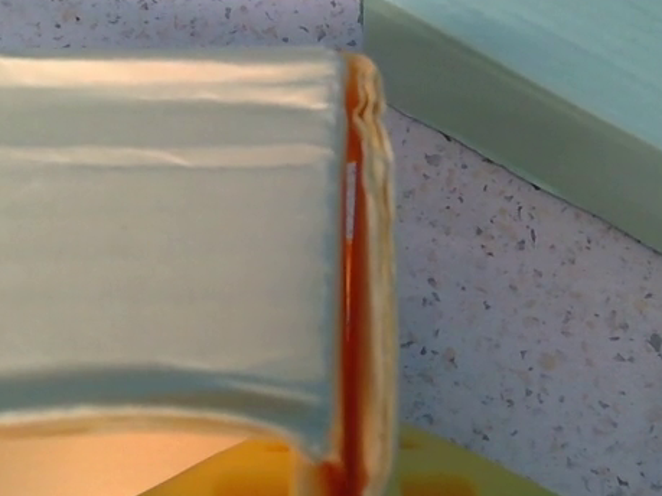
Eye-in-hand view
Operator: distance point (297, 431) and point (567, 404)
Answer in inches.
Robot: Approximately 3.5 inches.
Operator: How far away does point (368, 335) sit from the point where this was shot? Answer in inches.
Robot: Approximately 3.2 inches.
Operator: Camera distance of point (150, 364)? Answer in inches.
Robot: Approximately 3.2 inches.
